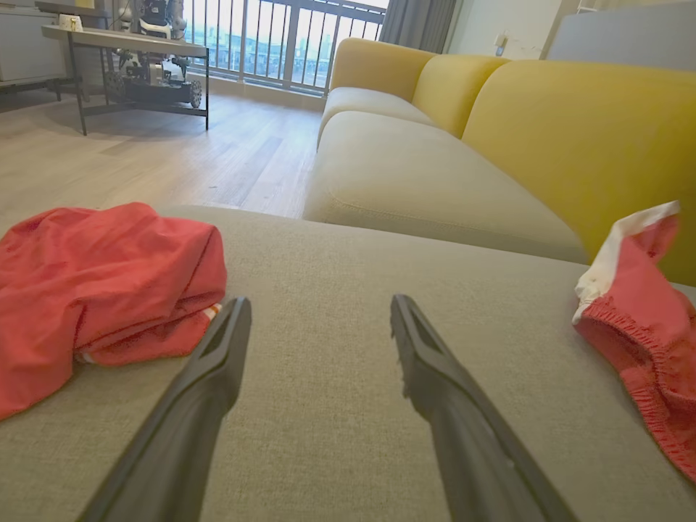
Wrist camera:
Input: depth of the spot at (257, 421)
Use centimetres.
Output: ~21 centimetres
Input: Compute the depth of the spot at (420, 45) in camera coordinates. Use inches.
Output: ~111 inches
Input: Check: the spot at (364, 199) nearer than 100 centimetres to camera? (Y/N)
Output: Y
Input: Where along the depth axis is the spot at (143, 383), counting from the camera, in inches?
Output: ~8 inches
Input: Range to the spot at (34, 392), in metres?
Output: ~0.19 metres
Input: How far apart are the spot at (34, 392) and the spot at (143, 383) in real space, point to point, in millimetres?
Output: ~59 millimetres
